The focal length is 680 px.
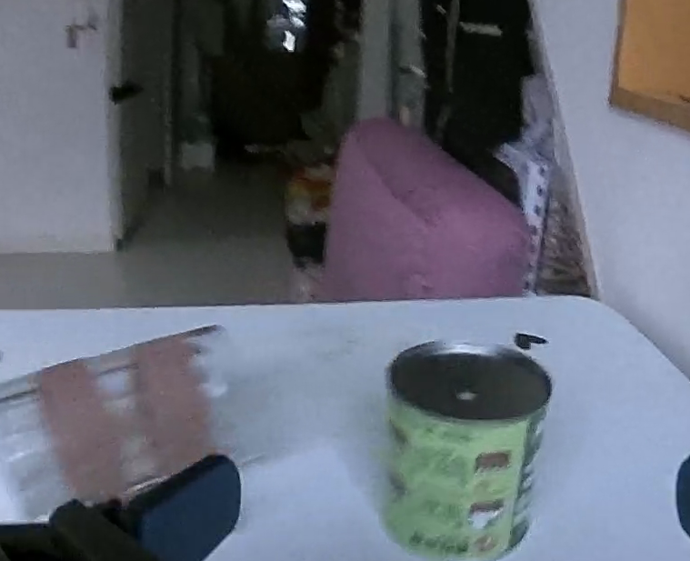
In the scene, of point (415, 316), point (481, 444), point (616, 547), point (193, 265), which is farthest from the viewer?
point (193, 265)

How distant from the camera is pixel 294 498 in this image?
0.329m

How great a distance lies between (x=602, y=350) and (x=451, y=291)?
0.894 feet

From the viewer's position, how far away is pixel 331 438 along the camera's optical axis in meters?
0.379

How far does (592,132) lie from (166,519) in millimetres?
606

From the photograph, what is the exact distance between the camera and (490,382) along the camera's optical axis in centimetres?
28.6

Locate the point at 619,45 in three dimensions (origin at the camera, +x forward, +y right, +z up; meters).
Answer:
(0.536, 0.236, 0.210)

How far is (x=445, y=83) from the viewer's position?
995mm

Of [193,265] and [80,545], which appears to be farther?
[193,265]

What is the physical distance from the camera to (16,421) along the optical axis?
0.272m

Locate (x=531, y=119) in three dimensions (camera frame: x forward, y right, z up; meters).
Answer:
(0.822, 0.233, 0.207)

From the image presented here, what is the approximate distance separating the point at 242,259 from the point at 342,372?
88.69 inches

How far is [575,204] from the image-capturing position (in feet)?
2.122

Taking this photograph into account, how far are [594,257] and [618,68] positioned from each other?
185 mm

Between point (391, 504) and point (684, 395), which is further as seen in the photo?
point (684, 395)

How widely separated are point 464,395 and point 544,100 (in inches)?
23.43

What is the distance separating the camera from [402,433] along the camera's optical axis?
0.276 metres

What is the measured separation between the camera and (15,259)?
262.0cm

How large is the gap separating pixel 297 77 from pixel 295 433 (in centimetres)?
408.4

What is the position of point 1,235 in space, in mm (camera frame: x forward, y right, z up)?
(2670, -1507, 197)

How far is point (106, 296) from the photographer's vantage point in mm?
2307

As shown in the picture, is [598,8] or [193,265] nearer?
[598,8]

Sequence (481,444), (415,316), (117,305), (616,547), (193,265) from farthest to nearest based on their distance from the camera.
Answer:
(193,265), (117,305), (415,316), (616,547), (481,444)
